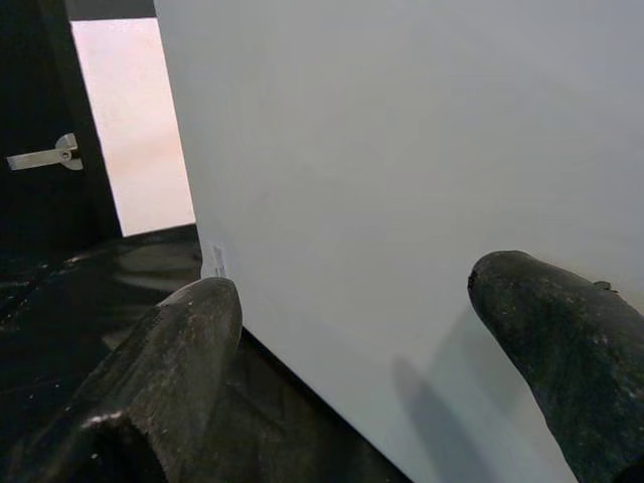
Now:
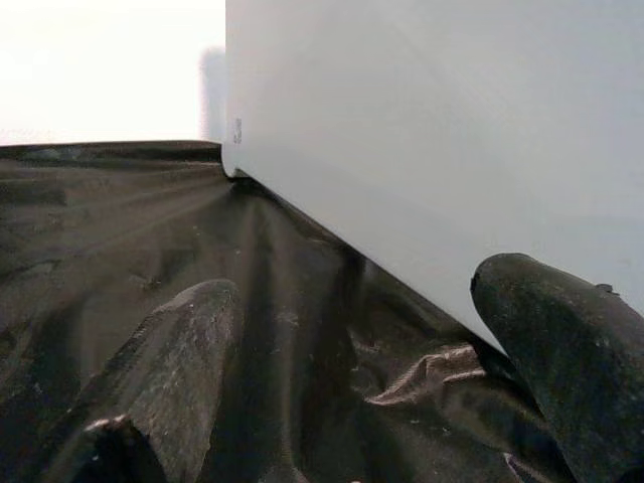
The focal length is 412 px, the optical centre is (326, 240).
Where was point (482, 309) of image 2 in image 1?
on the gripper
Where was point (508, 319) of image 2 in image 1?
on the gripper
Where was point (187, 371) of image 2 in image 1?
on the gripper
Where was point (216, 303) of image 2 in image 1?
on the gripper
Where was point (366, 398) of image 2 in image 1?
out of view
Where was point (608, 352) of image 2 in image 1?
on the gripper
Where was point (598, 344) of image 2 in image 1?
on the gripper
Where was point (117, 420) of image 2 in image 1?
on the gripper
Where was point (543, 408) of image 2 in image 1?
on the gripper
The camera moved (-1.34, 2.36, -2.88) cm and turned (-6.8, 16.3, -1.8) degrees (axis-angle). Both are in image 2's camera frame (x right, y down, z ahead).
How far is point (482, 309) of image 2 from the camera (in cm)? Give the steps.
Same point in image 1: it moves with the camera, so can't triangulate
Depth by eye ≈ 9.9 cm
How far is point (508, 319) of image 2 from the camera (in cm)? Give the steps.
Same point in image 1: it moves with the camera, so can't triangulate
Depth by eye ≈ 8.8 cm
